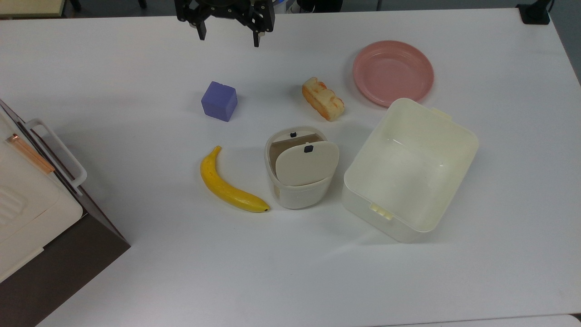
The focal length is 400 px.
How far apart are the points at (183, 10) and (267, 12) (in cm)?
13.3
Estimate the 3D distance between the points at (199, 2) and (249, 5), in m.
0.075
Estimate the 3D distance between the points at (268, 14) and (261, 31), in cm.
4.7
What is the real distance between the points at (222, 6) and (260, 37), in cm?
10.7
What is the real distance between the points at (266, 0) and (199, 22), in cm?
12.0
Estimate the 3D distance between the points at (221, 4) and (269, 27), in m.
0.093
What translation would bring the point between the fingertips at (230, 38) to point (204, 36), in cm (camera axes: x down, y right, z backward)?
-0.2, -4.3, 0.3
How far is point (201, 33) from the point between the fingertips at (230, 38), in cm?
4.8
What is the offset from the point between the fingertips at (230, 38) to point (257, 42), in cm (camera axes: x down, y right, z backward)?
1.1, 4.7, 1.7
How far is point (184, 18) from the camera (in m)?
0.640
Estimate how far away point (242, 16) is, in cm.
61.4
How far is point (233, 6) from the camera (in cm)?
60.1
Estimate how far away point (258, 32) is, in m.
0.645
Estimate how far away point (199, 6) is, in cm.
63.7
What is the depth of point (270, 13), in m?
0.624
